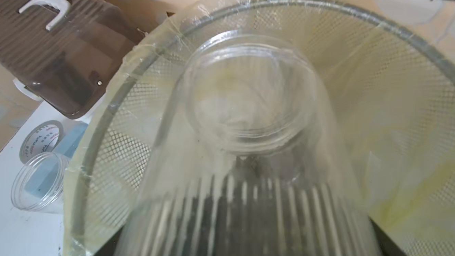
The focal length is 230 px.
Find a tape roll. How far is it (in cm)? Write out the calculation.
Pixel: (44, 138)
Edges: (20, 149), (63, 129)
Apparent size = sqrt((63 - 20)^2 + (149 - 129)^2) = 47 px
Actual size ≈ 10.2 cm
Depth = focal length * actual size / apparent size = 230 * 10.2 / 47 = 49.9 cm
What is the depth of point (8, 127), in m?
0.643
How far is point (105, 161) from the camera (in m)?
0.184
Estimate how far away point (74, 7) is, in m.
0.423
